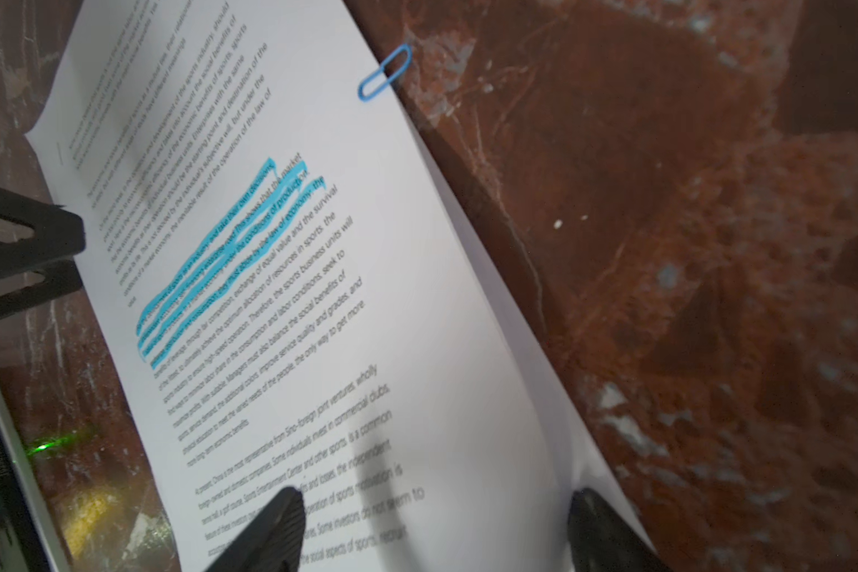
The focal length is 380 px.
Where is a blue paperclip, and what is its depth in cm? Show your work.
Location: (404, 48)
Edge pixels: (359, 98), (411, 49)
Size in the image = √((411 − 359)² + (98 − 49)²) = 71 px
Physical size ≈ 2.1 cm
Distance = focal length × physical size / size in the image = 380 × 2.1 / 71 = 11.2 cm
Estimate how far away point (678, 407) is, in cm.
8.7
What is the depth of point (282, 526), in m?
0.082
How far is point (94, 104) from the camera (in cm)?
19.6
